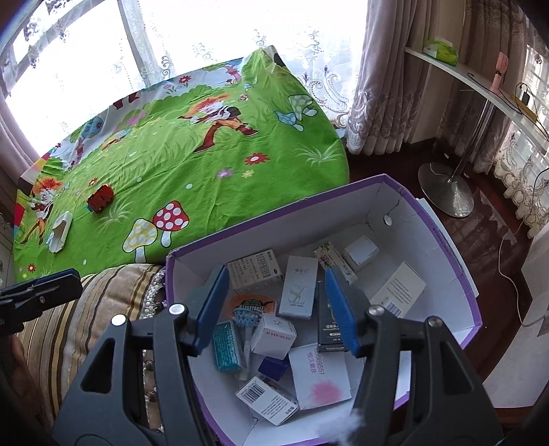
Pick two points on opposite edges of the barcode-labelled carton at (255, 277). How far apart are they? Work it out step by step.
Physical size ≈ 4.8 cm
Opposite edges: (249, 256), (259, 289)
Size in pixels = √((259 − 249)² + (289 − 256)²) = 34 px
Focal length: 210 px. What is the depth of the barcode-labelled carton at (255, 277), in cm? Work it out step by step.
Depth = focal length × physical size ÷ size in pixels = 210 × 4.8 ÷ 34 = 29.6 cm
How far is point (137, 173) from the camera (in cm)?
33.1
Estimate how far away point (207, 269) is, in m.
0.274
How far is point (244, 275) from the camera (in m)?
0.272
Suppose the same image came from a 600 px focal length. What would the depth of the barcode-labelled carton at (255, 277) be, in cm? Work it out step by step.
Depth = focal length × physical size ÷ size in pixels = 600 × 4.8 ÷ 34 = 84.7 cm
